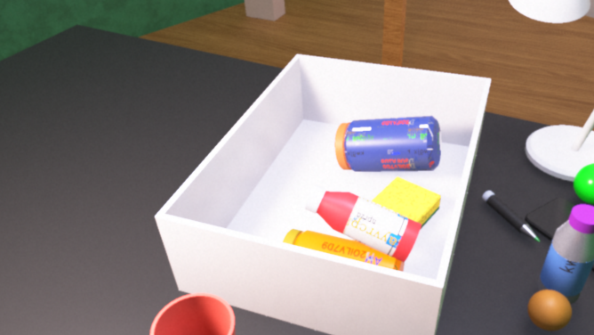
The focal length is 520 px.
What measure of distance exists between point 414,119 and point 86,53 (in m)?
0.814

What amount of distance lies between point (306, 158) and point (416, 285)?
384mm

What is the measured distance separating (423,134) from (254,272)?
0.298m

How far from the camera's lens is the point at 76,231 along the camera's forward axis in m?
0.715

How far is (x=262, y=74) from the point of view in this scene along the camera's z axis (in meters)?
1.050

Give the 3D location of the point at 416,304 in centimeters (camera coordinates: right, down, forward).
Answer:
(11.2, 12.7, 47.3)

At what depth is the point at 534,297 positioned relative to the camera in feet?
1.753

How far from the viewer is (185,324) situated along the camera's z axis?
0.489m

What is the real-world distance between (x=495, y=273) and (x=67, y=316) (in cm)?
50.6

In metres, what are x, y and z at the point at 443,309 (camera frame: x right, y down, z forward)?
(0.165, 0.160, 0.570)

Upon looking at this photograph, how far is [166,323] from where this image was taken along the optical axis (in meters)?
0.470

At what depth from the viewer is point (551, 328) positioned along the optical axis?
0.519m

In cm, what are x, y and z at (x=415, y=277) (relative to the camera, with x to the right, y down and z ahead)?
(10.7, 9.9, 45.8)

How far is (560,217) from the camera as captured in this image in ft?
2.169

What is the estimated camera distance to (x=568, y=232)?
1.707 feet

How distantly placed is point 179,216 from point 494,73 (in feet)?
8.026

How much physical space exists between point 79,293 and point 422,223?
435 millimetres

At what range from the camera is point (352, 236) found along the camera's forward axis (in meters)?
0.541
